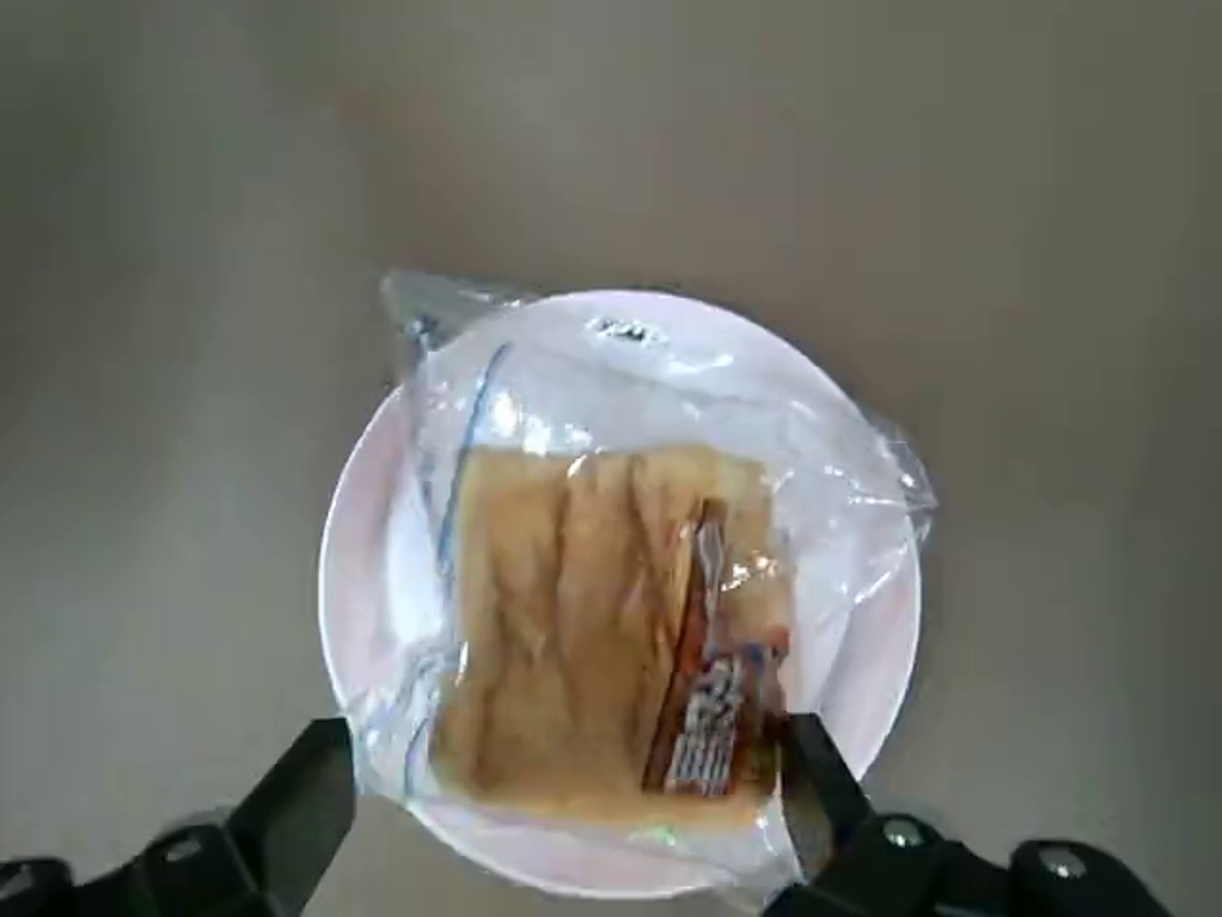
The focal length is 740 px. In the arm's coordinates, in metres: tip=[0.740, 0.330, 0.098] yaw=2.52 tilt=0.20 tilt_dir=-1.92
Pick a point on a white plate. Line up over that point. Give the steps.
White plate: at (373, 556)
Where the gripper would land: (577, 710)
Error right in the picture ~ -0.076 m
Error up in the picture ~ 0.030 m
Picture right, in the arm's axes = (cos(yaw), sin(yaw)) = (cos(2.52), sin(2.52)) = (-0.813, 0.582)
Picture up, in the arm's axes = (-sin(yaw), cos(yaw)) = (-0.582, -0.813)
Move = error right * picture right + error up * picture up = -0.076 * (-0.813, 0.582) + 0.030 * (-0.582, -0.813) = (0.044, -0.069) m
Target = tip + move = (0.740, 0.330) + (0.044, -0.069) = (0.784, 0.261) m
Length of the move = sqrt(0.044**2 + (-0.069)**2) = 0.082 m
Lined up to begin with (within 0.02 m)? 0.082 >= 0.02, so no
